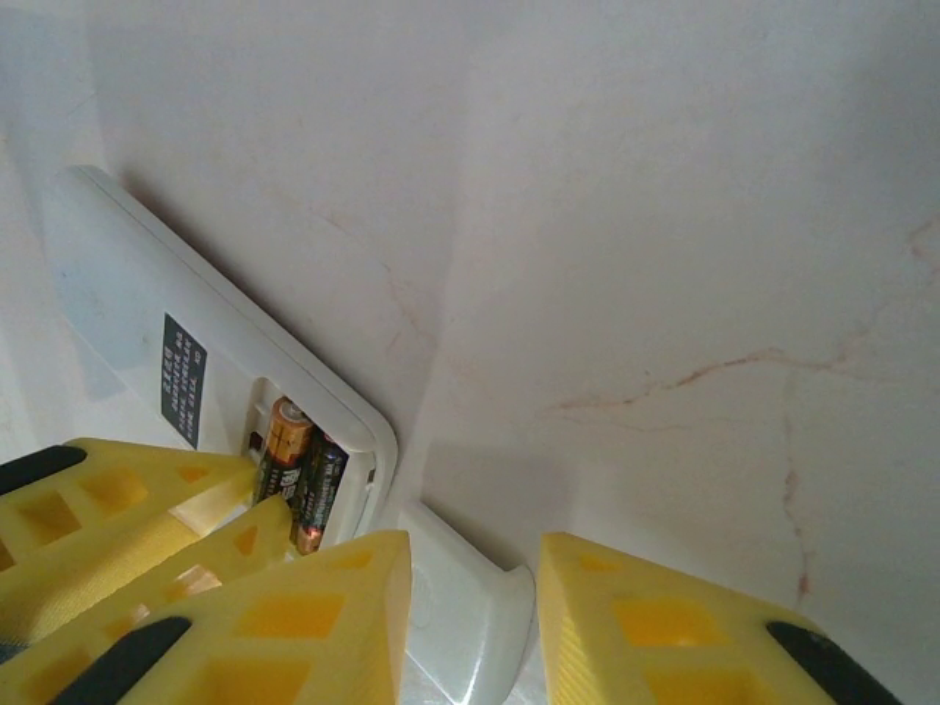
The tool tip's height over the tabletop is 0.022 meters.
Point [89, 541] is 0.056 meters above the tabletop.
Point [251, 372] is 0.016 meters above the tabletop.
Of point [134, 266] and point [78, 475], point [78, 475] is higher.
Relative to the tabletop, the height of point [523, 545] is 0.000 meters.
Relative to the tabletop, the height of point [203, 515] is 0.032 meters.
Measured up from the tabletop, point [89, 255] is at 0.018 meters.
